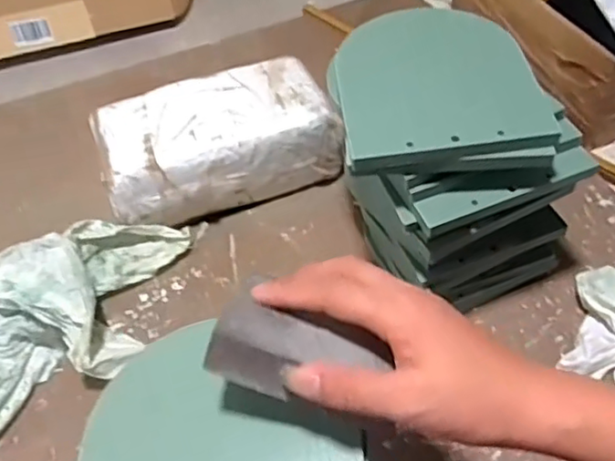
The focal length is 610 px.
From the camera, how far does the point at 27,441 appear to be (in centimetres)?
54.0

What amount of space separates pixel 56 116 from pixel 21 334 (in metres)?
0.34

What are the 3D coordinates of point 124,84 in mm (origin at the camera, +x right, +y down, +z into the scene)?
(-235, -188, 832)

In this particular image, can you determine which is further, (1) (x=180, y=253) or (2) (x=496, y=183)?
(1) (x=180, y=253)

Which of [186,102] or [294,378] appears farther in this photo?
[186,102]

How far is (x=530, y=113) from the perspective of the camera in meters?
0.44

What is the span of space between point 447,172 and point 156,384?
24.8cm

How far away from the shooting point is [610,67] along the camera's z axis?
0.65 meters

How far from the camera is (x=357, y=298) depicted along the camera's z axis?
297mm

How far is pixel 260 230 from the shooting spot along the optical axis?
671 mm

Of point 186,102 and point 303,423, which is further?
point 186,102

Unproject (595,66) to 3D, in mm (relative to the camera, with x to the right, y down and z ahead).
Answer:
(316, -180, 667)

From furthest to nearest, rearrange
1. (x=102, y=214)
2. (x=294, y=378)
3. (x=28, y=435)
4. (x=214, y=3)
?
(x=214, y=3)
(x=102, y=214)
(x=28, y=435)
(x=294, y=378)

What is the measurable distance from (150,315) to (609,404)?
0.45 metres

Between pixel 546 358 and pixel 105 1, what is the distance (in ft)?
2.47

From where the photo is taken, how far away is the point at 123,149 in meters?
0.62

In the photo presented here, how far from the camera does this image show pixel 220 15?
960 mm

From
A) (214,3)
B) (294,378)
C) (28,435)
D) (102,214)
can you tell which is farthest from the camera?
(214,3)

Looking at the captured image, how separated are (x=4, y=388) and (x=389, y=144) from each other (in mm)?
398

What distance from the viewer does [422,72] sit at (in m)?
0.47

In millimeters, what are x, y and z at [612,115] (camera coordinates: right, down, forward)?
(351, -132, 692)

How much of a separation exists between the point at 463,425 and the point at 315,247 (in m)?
0.39

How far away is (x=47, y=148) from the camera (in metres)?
0.77
